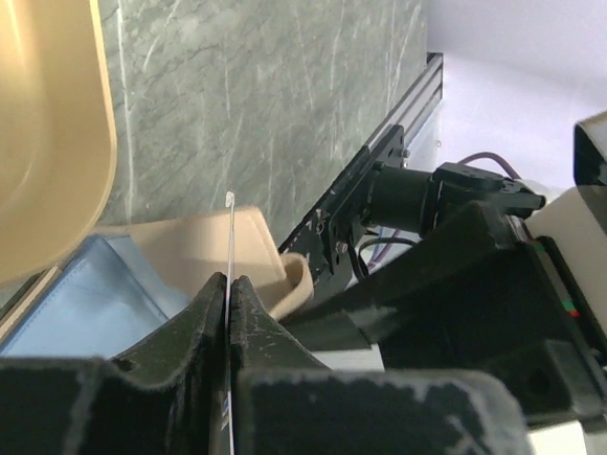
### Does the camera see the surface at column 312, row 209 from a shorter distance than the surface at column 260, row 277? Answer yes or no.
no

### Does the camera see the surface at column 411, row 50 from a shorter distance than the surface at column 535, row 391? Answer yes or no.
no

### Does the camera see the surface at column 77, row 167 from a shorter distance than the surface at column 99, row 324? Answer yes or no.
yes

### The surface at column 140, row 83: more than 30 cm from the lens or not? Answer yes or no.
no

